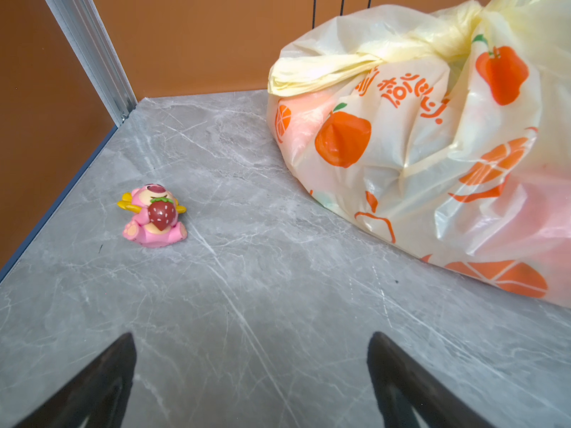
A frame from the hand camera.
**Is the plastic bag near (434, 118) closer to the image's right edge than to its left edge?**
Yes.

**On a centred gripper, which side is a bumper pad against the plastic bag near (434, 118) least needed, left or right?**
Left.

